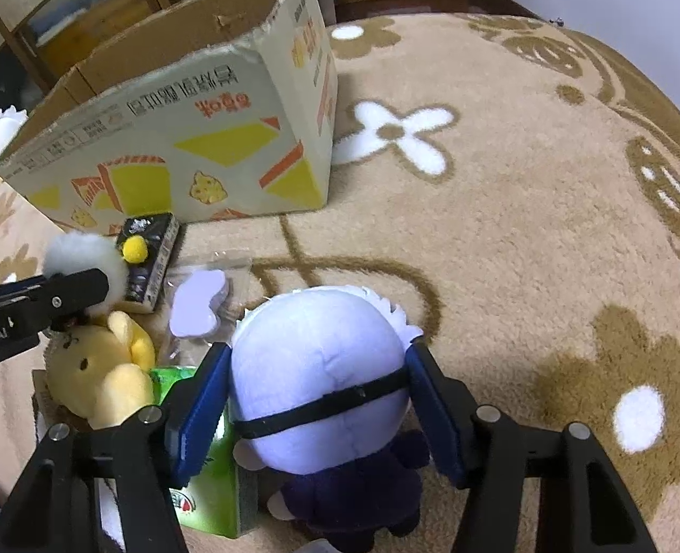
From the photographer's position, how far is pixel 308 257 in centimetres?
17.5

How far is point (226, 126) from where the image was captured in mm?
132

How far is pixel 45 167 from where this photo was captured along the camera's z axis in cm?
14.3

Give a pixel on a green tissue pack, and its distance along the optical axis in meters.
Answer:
(212,487), 0.105 meters

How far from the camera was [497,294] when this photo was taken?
14.5 centimetres

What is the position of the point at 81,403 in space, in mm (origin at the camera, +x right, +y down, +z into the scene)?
(-128, 66, 120)

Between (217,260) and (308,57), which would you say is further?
(217,260)

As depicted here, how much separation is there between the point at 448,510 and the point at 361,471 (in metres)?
0.057

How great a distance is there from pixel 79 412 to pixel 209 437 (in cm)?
11.0

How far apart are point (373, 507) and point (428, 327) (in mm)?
82

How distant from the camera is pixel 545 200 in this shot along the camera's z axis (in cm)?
15.9

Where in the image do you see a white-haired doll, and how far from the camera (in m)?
(320, 368), 0.094 m

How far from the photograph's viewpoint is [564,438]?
63mm

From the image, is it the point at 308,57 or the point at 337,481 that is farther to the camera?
the point at 308,57

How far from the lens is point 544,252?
0.485 ft

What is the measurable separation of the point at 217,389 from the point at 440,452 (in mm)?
67

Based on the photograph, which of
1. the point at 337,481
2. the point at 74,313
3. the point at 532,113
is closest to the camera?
the point at 337,481

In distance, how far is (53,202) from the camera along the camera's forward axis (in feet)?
0.584

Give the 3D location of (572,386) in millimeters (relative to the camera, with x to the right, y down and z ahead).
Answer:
(106, 50, 118)
